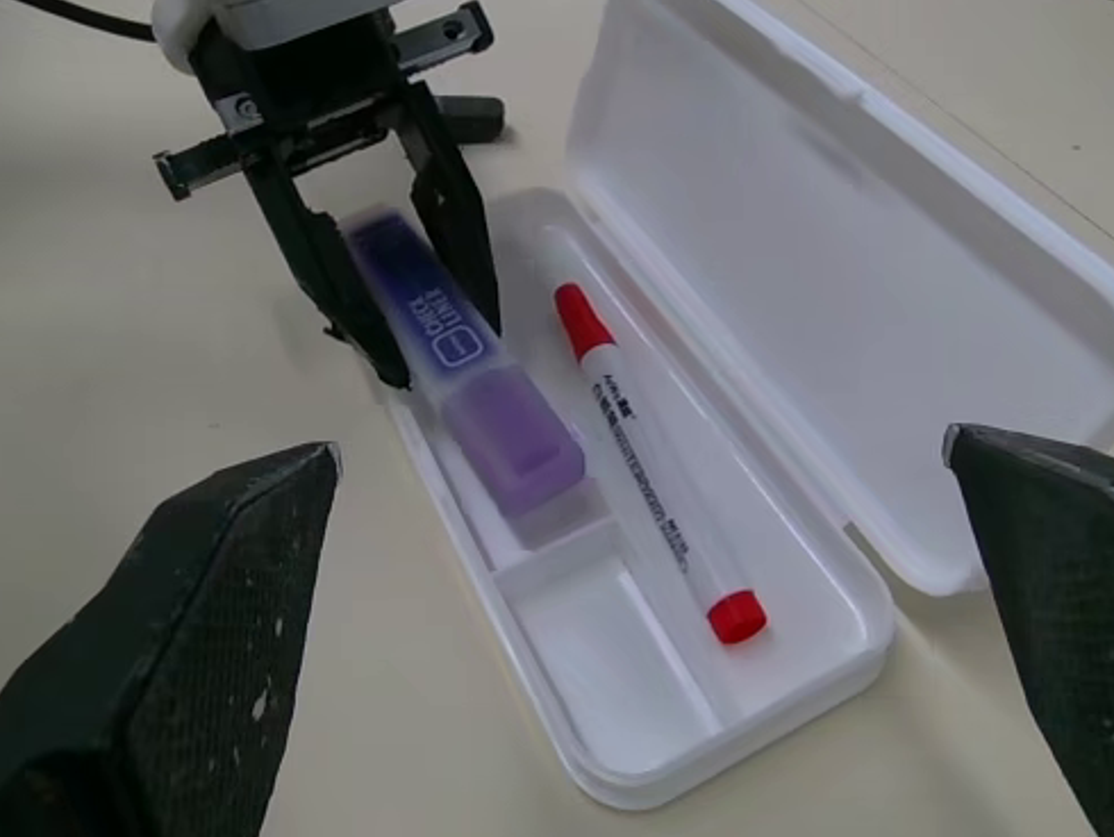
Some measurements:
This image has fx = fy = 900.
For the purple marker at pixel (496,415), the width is 2.7 centimetres.
